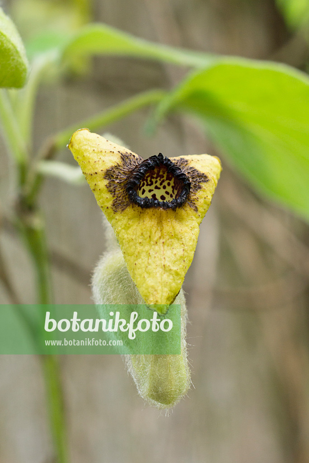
Side to side, the width of the hairy flower tube @ x=142, y=367 is about 0.4 inches.
